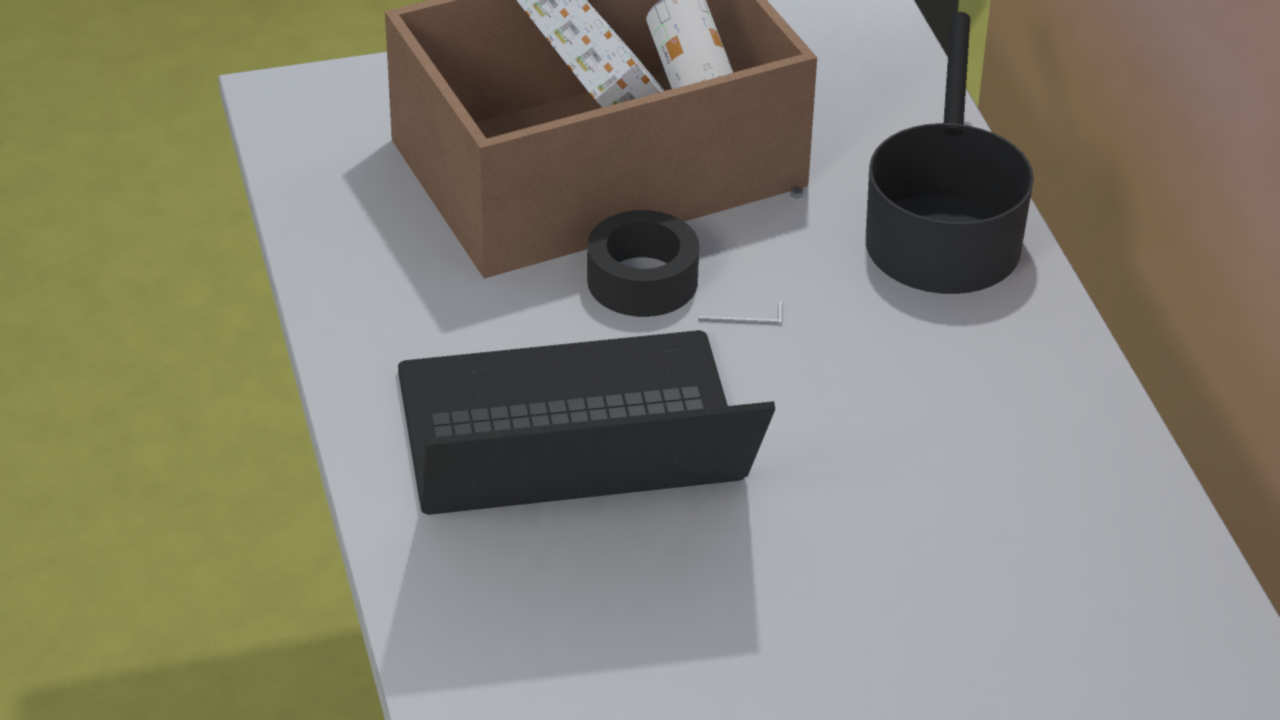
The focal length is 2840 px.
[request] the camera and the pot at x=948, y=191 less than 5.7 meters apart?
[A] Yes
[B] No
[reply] A
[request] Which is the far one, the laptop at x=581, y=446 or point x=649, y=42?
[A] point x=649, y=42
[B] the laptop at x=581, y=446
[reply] A
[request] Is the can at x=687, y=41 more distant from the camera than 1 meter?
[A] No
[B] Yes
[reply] B
